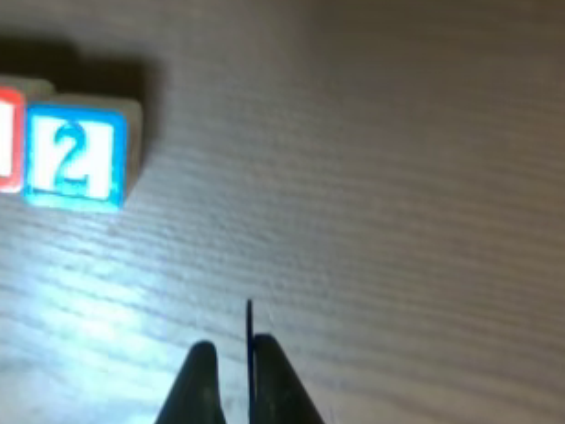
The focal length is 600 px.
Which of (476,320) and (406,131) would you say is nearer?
(406,131)

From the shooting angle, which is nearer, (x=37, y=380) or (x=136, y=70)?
(x=136, y=70)

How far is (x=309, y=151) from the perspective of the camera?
0.20 metres

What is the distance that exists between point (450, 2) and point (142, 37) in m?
0.10

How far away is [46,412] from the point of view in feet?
0.74

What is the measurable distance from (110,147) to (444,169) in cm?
11.2

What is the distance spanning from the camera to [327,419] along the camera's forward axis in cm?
23.4

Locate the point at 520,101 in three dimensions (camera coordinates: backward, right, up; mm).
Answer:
(-203, 78, 37)

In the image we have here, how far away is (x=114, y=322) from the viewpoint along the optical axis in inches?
8.50

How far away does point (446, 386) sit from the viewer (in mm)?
233

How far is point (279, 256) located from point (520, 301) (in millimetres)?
88

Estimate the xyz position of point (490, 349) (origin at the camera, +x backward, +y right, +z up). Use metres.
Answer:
(-0.230, 0.075, -0.050)

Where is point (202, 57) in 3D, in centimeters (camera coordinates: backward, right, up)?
(-19.0, -2.6, 5.0)

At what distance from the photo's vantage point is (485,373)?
233 mm

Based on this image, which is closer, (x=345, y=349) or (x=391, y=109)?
(x=391, y=109)

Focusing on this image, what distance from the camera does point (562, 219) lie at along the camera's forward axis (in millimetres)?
216

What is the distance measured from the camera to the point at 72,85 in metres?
0.19

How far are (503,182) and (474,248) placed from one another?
0.03 metres

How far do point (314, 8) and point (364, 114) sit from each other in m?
0.04

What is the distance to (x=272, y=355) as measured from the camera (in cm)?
8.6

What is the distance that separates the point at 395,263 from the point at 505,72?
0.07 m
